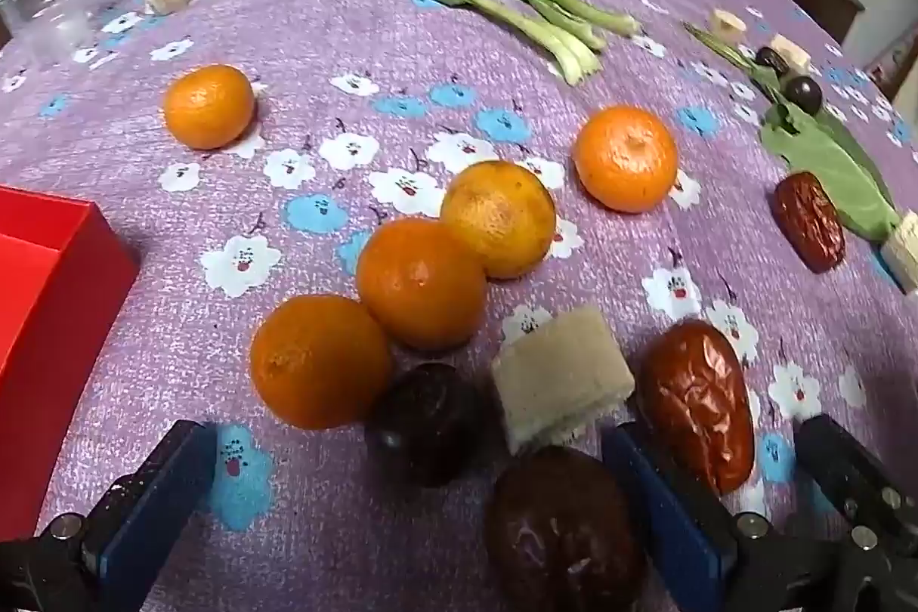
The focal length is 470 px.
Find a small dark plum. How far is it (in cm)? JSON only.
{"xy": [431, 423], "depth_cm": 9.5}
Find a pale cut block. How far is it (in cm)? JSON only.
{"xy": [563, 378], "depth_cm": 9.2}
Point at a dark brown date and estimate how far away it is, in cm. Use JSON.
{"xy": [567, 551], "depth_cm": 7.3}
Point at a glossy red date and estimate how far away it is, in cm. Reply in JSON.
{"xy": [699, 404], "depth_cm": 9.0}
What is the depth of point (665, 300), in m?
0.131
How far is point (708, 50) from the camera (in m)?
0.230
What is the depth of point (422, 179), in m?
0.155
